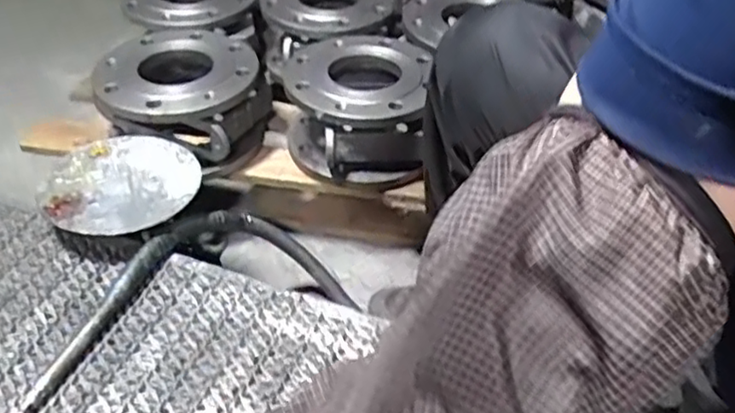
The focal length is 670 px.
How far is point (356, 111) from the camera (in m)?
0.874
